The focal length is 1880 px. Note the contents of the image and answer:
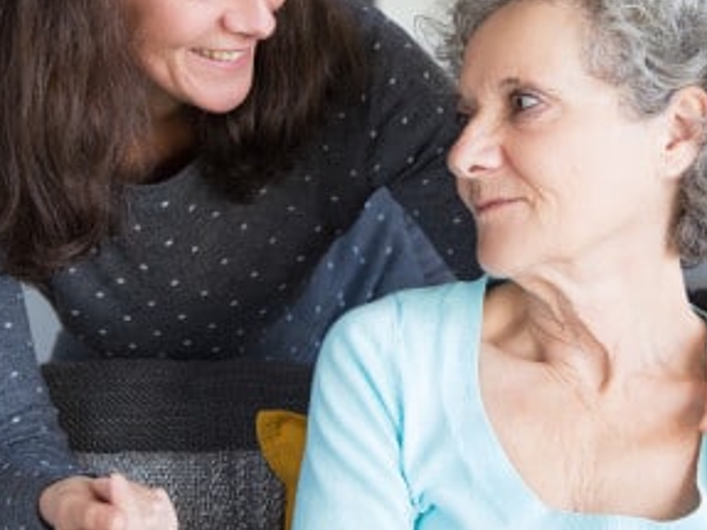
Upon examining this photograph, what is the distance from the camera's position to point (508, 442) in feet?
5.28

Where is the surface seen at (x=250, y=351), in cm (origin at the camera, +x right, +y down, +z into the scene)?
(-12, 10, 216)

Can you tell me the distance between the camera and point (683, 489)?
157 centimetres

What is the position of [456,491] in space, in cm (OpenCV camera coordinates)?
(9, 19, 158)

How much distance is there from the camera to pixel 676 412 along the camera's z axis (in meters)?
1.61

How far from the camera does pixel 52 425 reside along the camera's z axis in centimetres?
186

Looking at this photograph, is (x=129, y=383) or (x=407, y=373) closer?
(x=407, y=373)

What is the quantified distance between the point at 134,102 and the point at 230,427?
0.37 metres

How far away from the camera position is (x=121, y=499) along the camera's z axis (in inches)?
59.9

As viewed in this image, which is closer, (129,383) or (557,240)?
(557,240)

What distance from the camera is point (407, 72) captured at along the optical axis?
1.97m

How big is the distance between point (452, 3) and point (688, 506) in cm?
51

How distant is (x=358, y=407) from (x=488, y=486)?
13 centimetres

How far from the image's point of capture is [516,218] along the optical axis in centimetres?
155

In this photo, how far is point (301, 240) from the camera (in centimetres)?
203

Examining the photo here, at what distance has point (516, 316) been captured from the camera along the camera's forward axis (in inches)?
67.0

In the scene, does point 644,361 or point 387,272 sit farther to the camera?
point 387,272

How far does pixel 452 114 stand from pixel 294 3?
0.64 ft

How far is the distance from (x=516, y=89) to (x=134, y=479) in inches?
23.3

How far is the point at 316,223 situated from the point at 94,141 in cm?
32

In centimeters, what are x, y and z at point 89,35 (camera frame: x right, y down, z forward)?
(-24, -21, 174)
